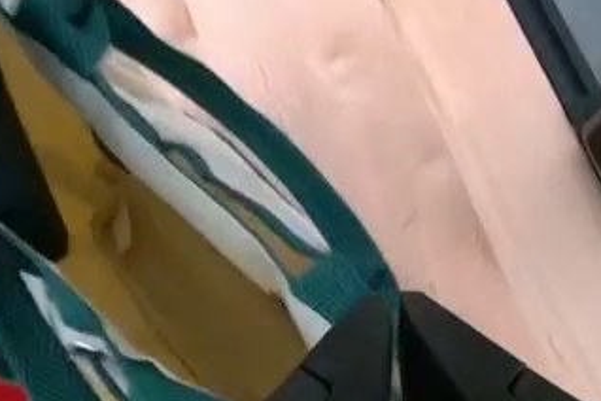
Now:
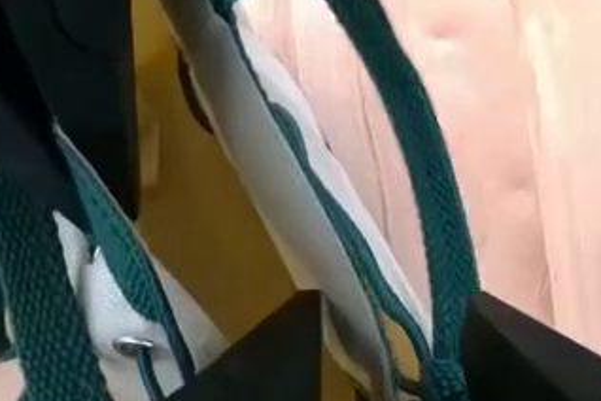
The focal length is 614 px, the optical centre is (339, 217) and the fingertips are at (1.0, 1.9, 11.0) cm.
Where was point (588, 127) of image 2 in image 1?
[481, 89]
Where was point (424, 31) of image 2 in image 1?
[320, 56]
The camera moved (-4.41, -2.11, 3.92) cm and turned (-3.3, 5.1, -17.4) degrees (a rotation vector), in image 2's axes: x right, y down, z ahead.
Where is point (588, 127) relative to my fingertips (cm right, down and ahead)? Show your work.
Match in image 1: (481, 89)
Lens distortion: small
Without the rotation = (481, 89) rotated by (3.3, -5.1, 17.4) degrees = (463, 95)
Shift in x = 463 − 588 = -125 px
Pixels from centre = 463 − 339 = 124 px
Depth = (focal length × move right − pixels from centre × move ahead) ÷ shift = (614 × (-4.41) − 124 × 3.92) ÷ (-125) = (-2707.74 − 486.08) ÷ (-125) = -3193.82 ÷ (-125) = 25.6 cm
Right of the camera = (x − centre x) × depth ÷ focal length = (588 − 339) × 25.6 ÷ 614 = 10.4 cm
Down from the camera = (y − centre y) × depth ÷ focal length = (127 − 217) × 25.6 ÷ 614 = -3.8 cm
Offset = (right, down, depth) − fingertips = (10.4, -3.8, 25.6) − (1.0, 1.9, 11.0) = (9.4, -5.7, 14.6) cm
Is that point where the fingertips would close? no
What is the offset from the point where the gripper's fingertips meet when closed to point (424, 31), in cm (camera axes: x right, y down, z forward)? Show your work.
Match in image 1: (320, 56)
Lens distortion: small
Without the rotation = (320, 56) rotated by (3.3, -5.1, 17.4) degrees = (321, 11)
Shift in x = 321 − 424 = -103 px
Pixels from centre = 321 − 339 = -18 px
Depth = (focal length × move right − pixels from centre × move ahead) ÷ shift = (614 × (-4.41) − (-18) × 3.92) ÷ (-103) = (-2707.74 − (-70.56)) ÷ (-103) = -2637.18 ÷ (-103) = 25.6 cm
Right of the camera = (x − centre x) × depth ÷ focal length = (424 − 339) × 25.6 ÷ 614 = 3.5 cm
Down from the camera = (y − centre y) × depth ÷ focal length = (31 − 217) × 25.6 ÷ 614 = -7.8 cm
Offset = (right, down, depth) − fingertips = (3.5, -7.8, 25.6) − (1.0, 1.9, 11.0) = (2.5, -9.7, 14.6) cm
Is that point where the fingertips would close? no
